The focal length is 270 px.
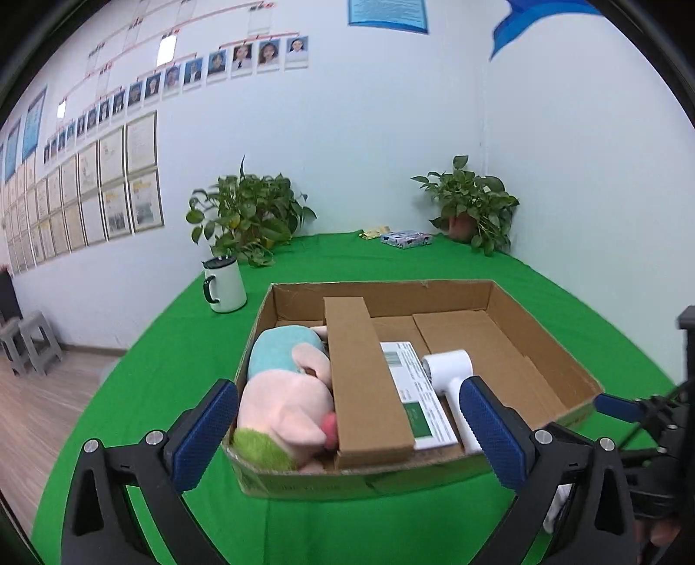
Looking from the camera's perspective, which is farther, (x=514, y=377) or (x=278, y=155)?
(x=278, y=155)

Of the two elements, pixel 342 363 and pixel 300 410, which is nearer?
pixel 300 410

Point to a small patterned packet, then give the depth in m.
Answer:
(406, 239), 0.993 m

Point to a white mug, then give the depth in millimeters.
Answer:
(223, 284), 529 millimeters

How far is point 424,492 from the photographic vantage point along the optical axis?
8.39 inches

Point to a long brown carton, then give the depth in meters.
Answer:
(365, 382), 0.244 meters

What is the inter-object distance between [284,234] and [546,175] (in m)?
0.987

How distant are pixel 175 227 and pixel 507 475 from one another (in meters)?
1.481

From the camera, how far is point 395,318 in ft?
1.681

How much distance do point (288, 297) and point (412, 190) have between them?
93.1 centimetres

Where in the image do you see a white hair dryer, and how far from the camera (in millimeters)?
(451, 373), 301 millimeters

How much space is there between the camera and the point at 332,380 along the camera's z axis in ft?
0.799

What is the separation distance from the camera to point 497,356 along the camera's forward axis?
1.292 feet

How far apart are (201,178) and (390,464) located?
133.7 centimetres

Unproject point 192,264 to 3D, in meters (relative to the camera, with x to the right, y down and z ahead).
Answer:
(-0.815, -0.194, 1.214)

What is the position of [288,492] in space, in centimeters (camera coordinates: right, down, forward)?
(-5.4, 17.0, 19.1)

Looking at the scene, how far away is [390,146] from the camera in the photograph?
1.052 m

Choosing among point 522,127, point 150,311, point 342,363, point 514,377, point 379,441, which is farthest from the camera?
point 150,311

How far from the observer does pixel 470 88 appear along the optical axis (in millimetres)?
899

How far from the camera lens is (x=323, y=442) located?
0.627 ft

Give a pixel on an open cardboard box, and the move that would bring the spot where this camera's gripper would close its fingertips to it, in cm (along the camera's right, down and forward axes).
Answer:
(543, 343), offset (31.0, 3.1, 20.9)

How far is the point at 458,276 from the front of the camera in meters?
0.741
